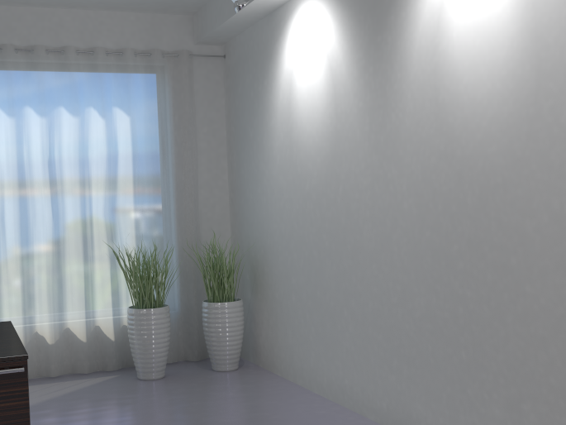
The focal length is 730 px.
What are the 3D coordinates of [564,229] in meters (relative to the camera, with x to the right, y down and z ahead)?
(1.30, 0.08, 3.50)

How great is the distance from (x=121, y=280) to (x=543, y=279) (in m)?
4.43

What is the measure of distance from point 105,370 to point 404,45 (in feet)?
13.9

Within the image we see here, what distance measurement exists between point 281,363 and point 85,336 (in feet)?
6.18

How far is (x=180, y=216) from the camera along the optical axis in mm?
7291

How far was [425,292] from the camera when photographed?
4510 millimetres

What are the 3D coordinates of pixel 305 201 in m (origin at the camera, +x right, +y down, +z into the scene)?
(0.18, -0.09, 5.95)

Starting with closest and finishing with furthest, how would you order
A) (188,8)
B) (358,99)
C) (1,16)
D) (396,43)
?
(396,43) → (358,99) → (1,16) → (188,8)

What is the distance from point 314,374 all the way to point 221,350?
1157mm

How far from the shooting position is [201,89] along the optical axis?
7.46 meters

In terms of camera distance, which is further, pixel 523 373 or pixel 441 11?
pixel 441 11

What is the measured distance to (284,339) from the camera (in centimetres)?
644

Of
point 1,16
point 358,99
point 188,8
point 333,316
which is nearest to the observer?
point 358,99

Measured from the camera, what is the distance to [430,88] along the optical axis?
4.38 meters

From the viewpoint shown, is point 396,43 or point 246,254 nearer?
point 396,43

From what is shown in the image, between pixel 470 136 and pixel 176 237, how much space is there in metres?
3.90

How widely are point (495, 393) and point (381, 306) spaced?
1.15 meters

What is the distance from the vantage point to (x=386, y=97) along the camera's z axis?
189 inches

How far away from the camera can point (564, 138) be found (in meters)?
3.48

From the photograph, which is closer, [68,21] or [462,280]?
[462,280]

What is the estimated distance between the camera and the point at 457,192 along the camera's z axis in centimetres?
420

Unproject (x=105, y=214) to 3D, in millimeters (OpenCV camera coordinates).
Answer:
(-1705, 20, 6930)

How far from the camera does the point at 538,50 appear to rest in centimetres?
360
